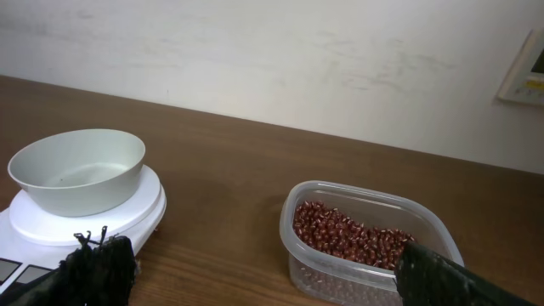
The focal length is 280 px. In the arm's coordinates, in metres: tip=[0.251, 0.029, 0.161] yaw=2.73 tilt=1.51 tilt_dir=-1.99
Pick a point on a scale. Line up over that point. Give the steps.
Scale: at (38, 241)
Where the gripper would land: below the image
Offset right in the image ~ -0.198 m
Offset up in the image ~ 0.114 m
Image right, in the arm's axes = (cos(yaw), sin(yaw)) = (cos(2.73), sin(2.73)) = (-0.916, 0.400)
Image up, in the arm's axes = (-sin(yaw), cos(yaw)) = (-0.400, -0.916)
Move = offset right * image right + offset up * image up = -0.198 * (-0.916, 0.400) + 0.114 * (-0.400, -0.916) = (0.136, -0.184) m
New position = tip + move = (0.251, 0.029) + (0.136, -0.184) = (0.387, -0.155) m
Distance to move = sqrt(0.136**2 + (-0.184)**2) = 0.229 m
Lined up to begin with (within 0.02 m)? 0.229 >= 0.02, so no
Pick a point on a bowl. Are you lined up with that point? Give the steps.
Bowl: at (76, 169)
Where the gripper would land: below the image
Offset right in the image ~ -0.221 m
Offset up in the image ~ 0.213 m
Image right, in the arm's axes = (cos(yaw), sin(yaw)) = (cos(2.73), sin(2.73)) = (-0.916, 0.400)
Image up, in the arm's axes = (-sin(yaw), cos(yaw)) = (-0.400, -0.916)
Move = offset right * image right + offset up * image up = -0.221 * (-0.916, 0.400) + 0.213 * (-0.400, -0.916) = (0.117, -0.284) m
New position = tip + move = (0.251, 0.029) + (0.117, -0.284) = (0.368, -0.255) m
Distance to move = sqrt(0.117**2 + (-0.284)**2) = 0.307 m
Lined up (within 0.02 m)? 0.307 >= 0.02, so no
